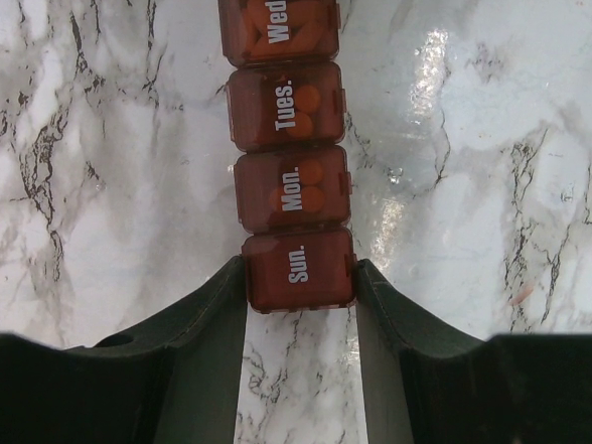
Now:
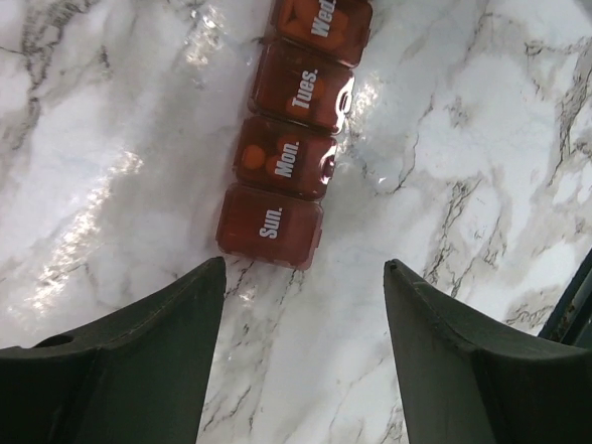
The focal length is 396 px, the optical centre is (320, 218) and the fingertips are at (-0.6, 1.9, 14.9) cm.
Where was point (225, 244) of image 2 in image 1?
[261, 304]
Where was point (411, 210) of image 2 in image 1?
[464, 199]
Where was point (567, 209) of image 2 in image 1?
out of view
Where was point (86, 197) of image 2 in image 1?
[127, 301]
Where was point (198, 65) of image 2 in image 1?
[175, 141]
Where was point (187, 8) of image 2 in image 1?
[144, 90]
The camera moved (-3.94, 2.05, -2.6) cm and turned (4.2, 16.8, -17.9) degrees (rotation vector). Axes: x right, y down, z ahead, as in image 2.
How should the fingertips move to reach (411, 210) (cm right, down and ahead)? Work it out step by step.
In image 1: (464, 199)
Lens distortion: small
Without the rotation = (464, 199) rotated by (-4.2, -16.8, 17.9) degrees = (338, 253)
Parallax in x = 338 - 411 = -73 px
Pixels from centre = 338 - 320 = 18 px
Depth = (focal length * move right - pixels from centre * move ahead) / parallax = (396 * (-3.94) - 18 * (-2.6)) / (-73) = (-1560.24 - (-46.8)) / (-73) = -1513.44 / (-73) = 20.7 cm
Right of the camera = (x - centre x) * depth / focal length = (411 - 320) * 20.7 / 396 = 4.8 cm
Down from the camera = (y - centre y) * depth / focal length = (210 - 218) * 20.7 / 396 = -0.4 cm
From the fingertips = (right, down, depth) - fingertips = (4.8, -0.4, 20.7) - (-0.6, 1.9, 14.9) = (5.4, -2.3, 5.8) cm
Between the fingers? no
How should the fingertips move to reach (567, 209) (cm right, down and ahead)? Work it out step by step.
In image 1: out of view, so can't triangulate
Estimated depth ~ 24.9 cm
Right of the camera ~ 15.7 cm
Down from the camera ~ -0.5 cm
From the fingertips = (right, down, depth) - fingertips = (15.7, -0.5, 24.9) - (-0.6, 1.9, 14.9) = (16.3, -2.4, 10.0) cm
Between the fingers? no
